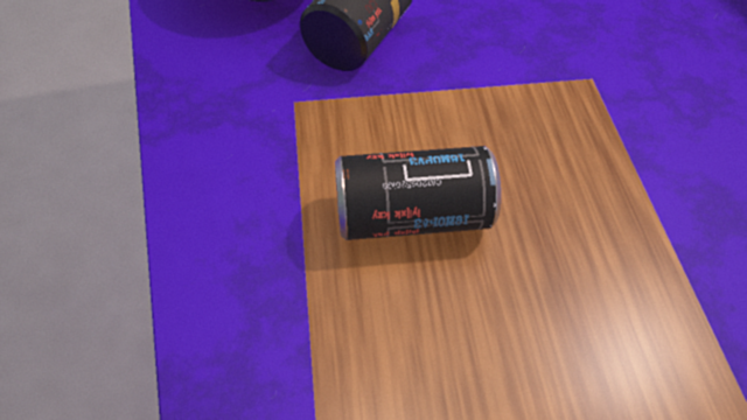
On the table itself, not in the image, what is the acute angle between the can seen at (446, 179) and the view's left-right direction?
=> ~6 degrees
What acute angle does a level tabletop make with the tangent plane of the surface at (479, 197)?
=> ~50 degrees
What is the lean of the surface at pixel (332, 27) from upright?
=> ~0 degrees
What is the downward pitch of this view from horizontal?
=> ~53 degrees
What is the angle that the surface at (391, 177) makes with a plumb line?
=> ~74 degrees
